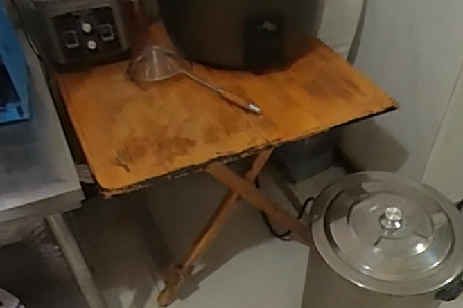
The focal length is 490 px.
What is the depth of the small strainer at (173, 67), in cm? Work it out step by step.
Edge pixels: (127, 74), (260, 109)
Actual size ~ 35.9 cm
Size in pixels = sqrt((260 - 127)**2 + (109 - 74)**2) = 138 px
Depth = focal length * actual size / size in pixels = 490 * 35.9 / 138 = 127.5 cm
